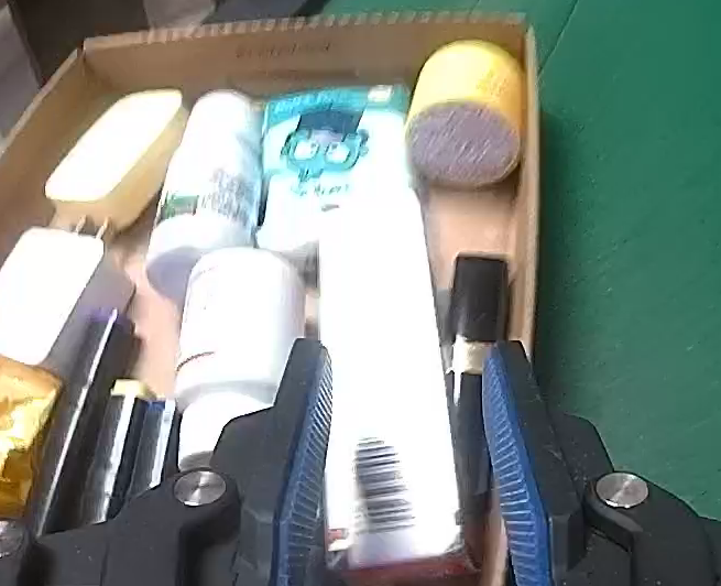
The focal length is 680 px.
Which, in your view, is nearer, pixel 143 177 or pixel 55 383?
pixel 55 383

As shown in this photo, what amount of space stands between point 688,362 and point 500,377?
0.326 feet

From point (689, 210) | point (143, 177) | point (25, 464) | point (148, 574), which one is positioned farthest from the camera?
point (143, 177)

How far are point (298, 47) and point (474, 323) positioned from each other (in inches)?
5.41

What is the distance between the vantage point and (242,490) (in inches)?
3.44

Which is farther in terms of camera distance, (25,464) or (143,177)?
(143,177)

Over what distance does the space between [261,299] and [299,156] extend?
63 mm

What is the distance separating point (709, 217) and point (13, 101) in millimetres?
2183

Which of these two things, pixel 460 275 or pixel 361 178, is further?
pixel 361 178

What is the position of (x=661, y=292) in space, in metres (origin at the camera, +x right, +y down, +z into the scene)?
(0.092, 0.002, 0.195)

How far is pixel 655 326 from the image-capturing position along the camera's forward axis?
189mm

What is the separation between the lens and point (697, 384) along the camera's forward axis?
0.174m

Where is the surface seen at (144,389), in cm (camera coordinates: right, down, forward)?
(-6.3, 3.0, 19.1)

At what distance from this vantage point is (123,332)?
20.7 cm

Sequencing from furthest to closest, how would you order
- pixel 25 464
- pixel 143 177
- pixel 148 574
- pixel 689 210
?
pixel 143 177, pixel 689 210, pixel 25 464, pixel 148 574

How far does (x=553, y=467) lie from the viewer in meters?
0.088

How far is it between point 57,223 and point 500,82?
0.184m

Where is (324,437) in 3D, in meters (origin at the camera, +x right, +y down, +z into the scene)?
(-0.006, 0.024, 0.110)

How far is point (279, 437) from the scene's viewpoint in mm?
96

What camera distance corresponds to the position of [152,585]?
68 mm

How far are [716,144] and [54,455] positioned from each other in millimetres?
244

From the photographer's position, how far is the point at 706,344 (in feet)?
0.592

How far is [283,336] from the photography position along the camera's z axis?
6.92 inches
